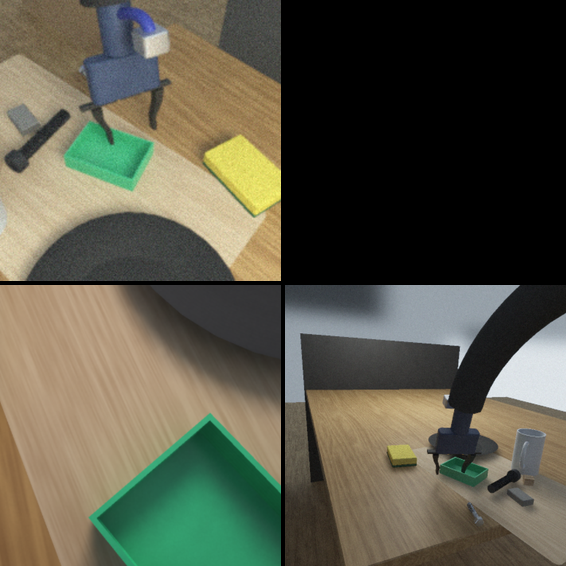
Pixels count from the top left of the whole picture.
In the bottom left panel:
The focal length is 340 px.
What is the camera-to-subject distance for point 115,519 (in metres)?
0.165

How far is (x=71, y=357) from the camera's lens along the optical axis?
0.618 feet

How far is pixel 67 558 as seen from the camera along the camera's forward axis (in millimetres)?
162

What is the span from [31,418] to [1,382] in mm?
27

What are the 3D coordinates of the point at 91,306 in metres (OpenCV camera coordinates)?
(-0.029, -0.069, 0.197)

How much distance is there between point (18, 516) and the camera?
16.5cm

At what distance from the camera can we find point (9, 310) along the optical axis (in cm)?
19.3

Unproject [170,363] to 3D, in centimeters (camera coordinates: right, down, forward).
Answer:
(1.6, -3.4, 19.2)

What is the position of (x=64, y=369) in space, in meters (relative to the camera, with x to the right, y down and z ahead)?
(-0.042, -0.031, 0.186)

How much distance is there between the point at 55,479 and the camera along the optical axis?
171 mm

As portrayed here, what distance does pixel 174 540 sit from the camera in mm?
165

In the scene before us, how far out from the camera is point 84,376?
186mm

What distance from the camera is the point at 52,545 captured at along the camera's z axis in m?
0.163
